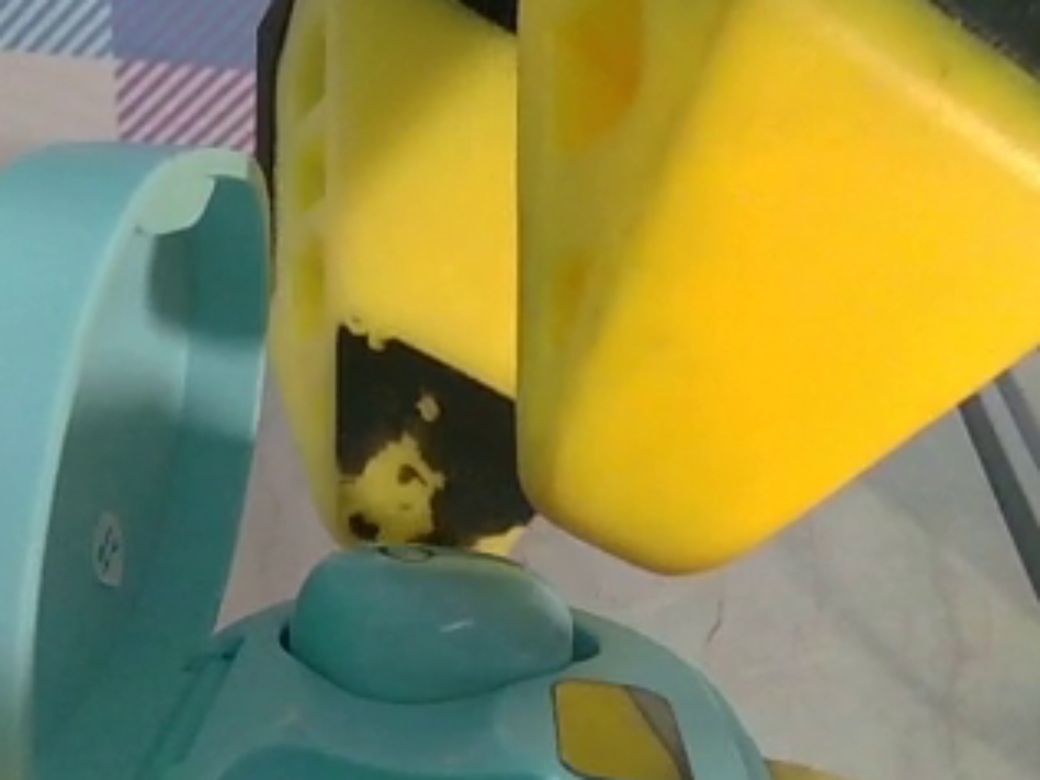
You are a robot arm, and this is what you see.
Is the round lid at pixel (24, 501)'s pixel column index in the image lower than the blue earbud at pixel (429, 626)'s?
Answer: yes
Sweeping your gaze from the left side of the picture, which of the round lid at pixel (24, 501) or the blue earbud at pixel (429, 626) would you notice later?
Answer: the blue earbud
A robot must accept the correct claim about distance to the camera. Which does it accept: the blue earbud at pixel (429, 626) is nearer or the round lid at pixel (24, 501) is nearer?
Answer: the round lid is nearer
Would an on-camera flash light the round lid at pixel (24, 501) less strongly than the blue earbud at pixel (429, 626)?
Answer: no
